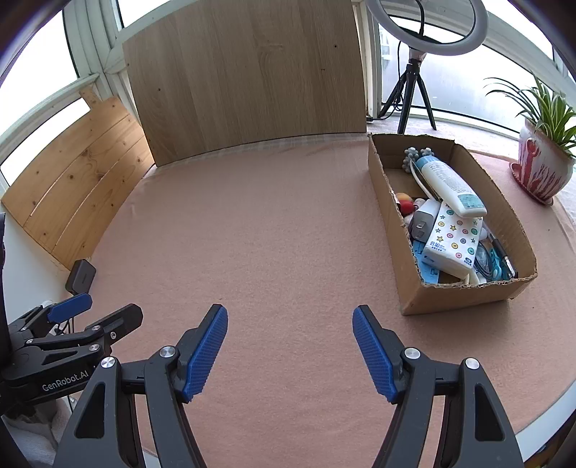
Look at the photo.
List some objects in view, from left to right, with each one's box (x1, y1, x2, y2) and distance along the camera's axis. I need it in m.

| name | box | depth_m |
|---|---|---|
| cardboard box | [368, 134, 537, 315] | 0.310 |
| red ball | [399, 200, 415, 216] | 0.233 |
| white plastic bottle | [415, 156, 487, 218] | 0.187 |
| white tissue pack | [422, 202, 482, 280] | 0.170 |

